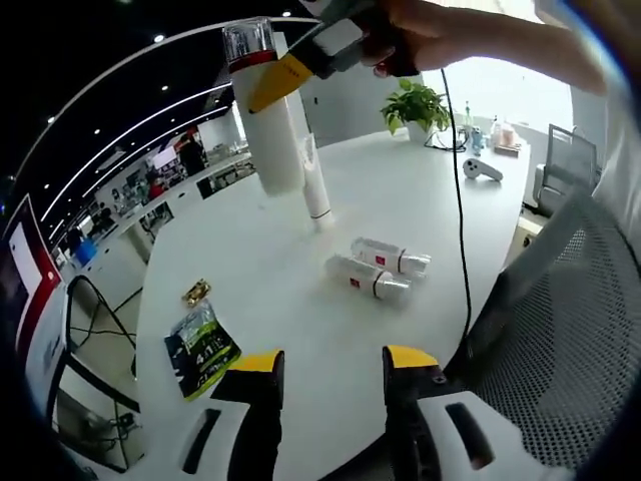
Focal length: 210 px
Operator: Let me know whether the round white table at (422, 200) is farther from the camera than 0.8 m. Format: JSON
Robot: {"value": false}
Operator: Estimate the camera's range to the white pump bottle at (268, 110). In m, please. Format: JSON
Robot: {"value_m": 0.131}
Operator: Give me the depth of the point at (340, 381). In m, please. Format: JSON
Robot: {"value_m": 0.186}
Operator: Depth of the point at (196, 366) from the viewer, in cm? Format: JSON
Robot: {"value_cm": 21.9}
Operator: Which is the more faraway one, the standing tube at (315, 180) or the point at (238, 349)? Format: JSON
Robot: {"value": "standing tube at (315, 180)"}
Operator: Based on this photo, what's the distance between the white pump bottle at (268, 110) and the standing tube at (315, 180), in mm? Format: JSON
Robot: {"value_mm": 236}
